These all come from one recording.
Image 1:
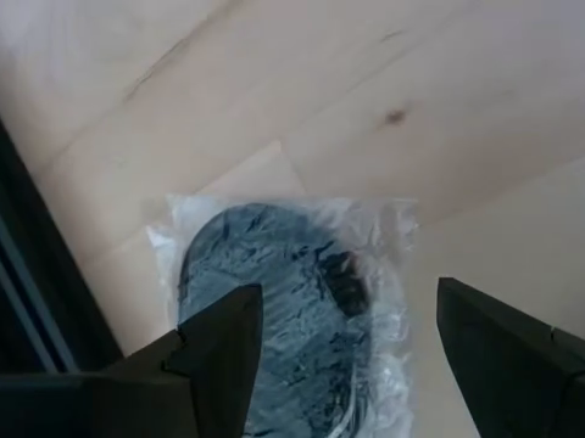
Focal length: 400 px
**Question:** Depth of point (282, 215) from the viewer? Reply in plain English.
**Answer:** I'd say 12.3 cm.

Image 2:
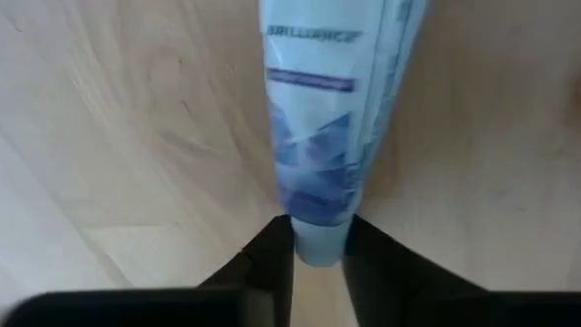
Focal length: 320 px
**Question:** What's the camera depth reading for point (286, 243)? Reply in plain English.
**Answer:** Its depth is about 8.1 cm.

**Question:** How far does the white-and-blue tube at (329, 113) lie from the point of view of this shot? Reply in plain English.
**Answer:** About 6.1 cm.

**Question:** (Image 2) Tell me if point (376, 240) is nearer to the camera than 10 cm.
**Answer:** Yes.

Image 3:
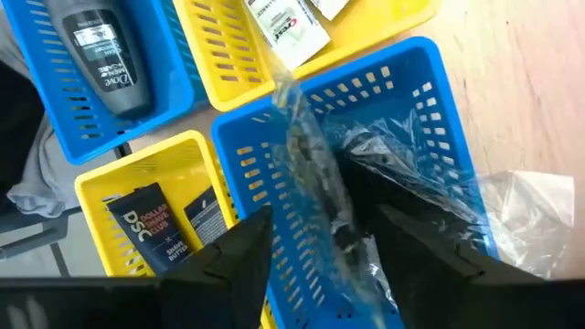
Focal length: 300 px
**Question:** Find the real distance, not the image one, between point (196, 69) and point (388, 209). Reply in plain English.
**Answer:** Around 12.5 cm, point to point.

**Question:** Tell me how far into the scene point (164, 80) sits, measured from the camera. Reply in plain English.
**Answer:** Looks like 22.5 cm.

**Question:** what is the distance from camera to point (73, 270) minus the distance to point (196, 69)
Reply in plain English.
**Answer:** 131.3 cm more distance.

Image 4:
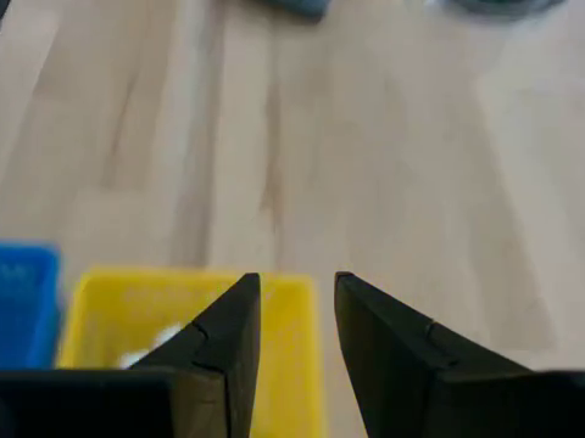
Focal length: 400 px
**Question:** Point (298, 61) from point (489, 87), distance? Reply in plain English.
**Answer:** Looks like 18.5 cm.

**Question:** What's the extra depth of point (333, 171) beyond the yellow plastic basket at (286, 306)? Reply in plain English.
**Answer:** That's about 10.0 cm.

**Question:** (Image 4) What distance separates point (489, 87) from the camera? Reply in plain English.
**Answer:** It's roughly 39.0 cm from the lens.

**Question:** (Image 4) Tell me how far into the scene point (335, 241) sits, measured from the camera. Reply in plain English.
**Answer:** The depth is 27.7 cm.

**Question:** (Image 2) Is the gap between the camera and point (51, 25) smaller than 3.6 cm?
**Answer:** No.

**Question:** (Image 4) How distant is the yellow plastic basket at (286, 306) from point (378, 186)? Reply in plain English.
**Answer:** 14.1 cm

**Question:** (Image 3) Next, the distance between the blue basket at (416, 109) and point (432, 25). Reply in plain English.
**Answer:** Estimated: 5.0 cm.

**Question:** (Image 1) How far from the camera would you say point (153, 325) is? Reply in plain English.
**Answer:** 16.3 cm.

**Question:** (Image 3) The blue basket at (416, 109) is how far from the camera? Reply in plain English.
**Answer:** Its depth is about 15.5 cm.

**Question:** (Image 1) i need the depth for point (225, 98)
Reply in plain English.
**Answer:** It's about 12.9 cm away.

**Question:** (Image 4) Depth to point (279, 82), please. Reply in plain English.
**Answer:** Looks like 33.7 cm.

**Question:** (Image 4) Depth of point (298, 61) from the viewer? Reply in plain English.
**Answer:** Somewhere near 35.4 cm.

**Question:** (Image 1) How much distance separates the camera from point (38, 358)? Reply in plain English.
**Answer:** I'd say 17.4 cm.

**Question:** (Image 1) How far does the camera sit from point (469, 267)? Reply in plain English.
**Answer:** Around 10.8 cm.

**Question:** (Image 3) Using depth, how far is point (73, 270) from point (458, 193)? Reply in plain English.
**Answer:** ~186.7 cm

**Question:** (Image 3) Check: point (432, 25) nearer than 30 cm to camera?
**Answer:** Yes.

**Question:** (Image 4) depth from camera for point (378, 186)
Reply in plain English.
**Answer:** Somewhere near 30.7 cm.

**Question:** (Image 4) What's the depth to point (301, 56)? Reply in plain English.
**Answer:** Roughly 35.7 cm.

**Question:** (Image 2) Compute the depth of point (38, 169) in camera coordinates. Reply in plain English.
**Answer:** The depth is 11.8 cm.

